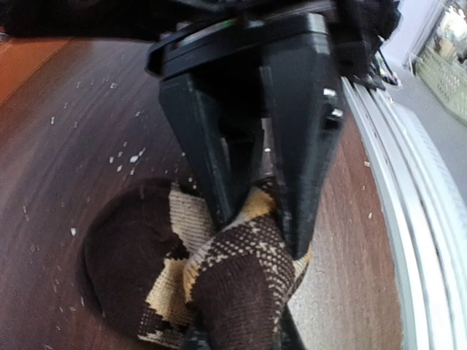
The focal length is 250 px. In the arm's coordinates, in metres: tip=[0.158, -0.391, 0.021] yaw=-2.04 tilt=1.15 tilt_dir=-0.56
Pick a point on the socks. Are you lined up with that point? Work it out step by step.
Socks: at (241, 284)
Going straight down, the gripper lands at: (242, 307)
Offset right in the picture ≈ -0.007 m
Offset up in the picture ≈ 0.001 m
Picture right, in the arm's axes = (cos(yaw), sin(yaw)) = (cos(-2.04), sin(-2.04)) = (-0.452, -0.892)
Picture up, in the arm's axes = (-sin(yaw), cos(yaw)) = (0.892, -0.452)
Move = offset right × picture right + offset up × picture up = -0.007 × (-0.452, -0.892) + 0.001 × (0.892, -0.452) = (0.004, 0.006) m
Goal = tip + move = (0.158, -0.391) + (0.004, 0.006) = (0.162, -0.385) m
Distance to move = √(0.004² + 0.006²) = 0.007 m
Lined up (within 0.02 m)? 0.007 < 0.02, so yes
